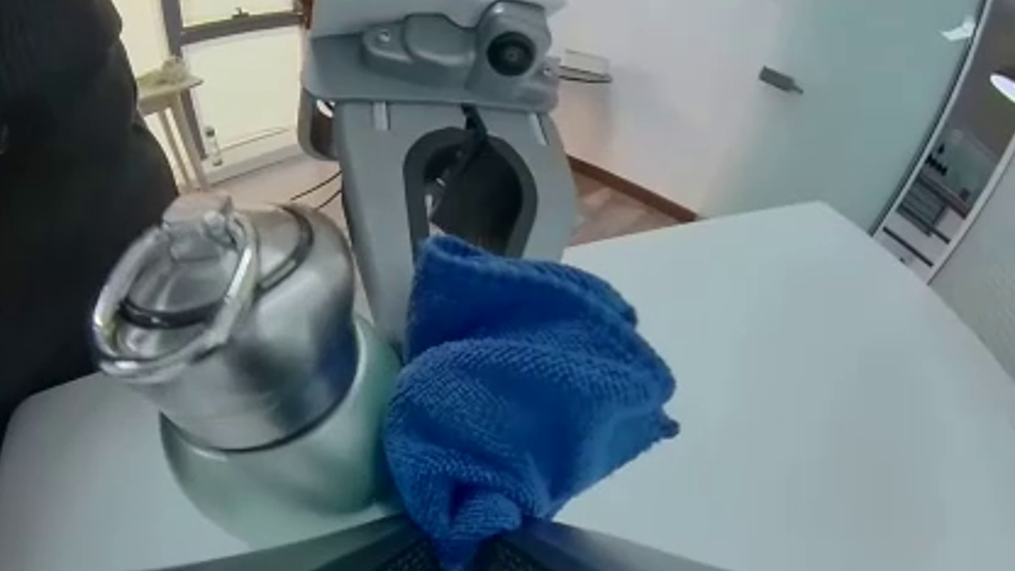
[request] Wider than 4.2 centimeters? I mean the blue cloth.
a. No b. Yes
[reply] b
